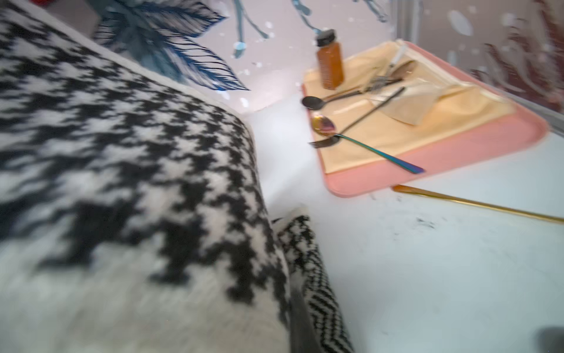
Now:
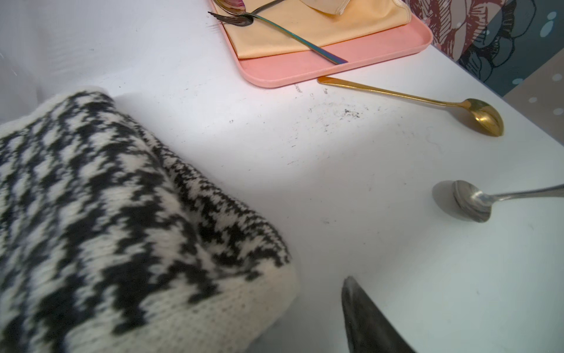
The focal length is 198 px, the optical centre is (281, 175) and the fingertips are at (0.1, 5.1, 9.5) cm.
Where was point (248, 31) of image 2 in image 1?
[336, 149]
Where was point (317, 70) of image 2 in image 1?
[391, 179]
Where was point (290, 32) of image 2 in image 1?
[368, 146]
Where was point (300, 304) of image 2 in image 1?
out of view
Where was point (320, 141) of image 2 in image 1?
[387, 249]
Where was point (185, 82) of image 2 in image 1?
[288, 194]
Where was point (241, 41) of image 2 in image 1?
[328, 160]
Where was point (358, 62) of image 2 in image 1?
[438, 168]
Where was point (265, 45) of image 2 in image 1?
[346, 162]
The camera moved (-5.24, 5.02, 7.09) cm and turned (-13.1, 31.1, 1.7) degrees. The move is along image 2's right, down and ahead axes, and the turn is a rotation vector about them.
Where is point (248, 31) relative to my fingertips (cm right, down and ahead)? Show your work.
Match in image 1: (336, 149)
Lens distortion: small, but non-square pixels can throw off triangulation
Depth ≈ 24.5 cm
Right of the camera ≈ -4.1 cm
Down from the camera ≈ -16.6 cm
From the fingertips = (right, down, depth) − fingertips = (-4.1, -16.6, 24.5) − (0.1, 5.1, 9.5) = (-4.2, -21.7, 15.0) cm
Would closing now pinch that exact spot? no
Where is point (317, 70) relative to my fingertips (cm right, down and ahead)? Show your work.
Match in image 1: (391, 179)
Lens distortion: small, but non-square pixels can throw off triangulation
Depth ≈ 21.9 cm
Right of the camera ≈ 4.0 cm
Down from the camera ≈ -10.8 cm
From the fingertips = (right, down, depth) − fingertips = (4.0, -10.8, 21.9) − (0.1, 5.1, 9.5) = (3.9, -15.9, 12.4) cm
Would closing now pinch that exact spot? no
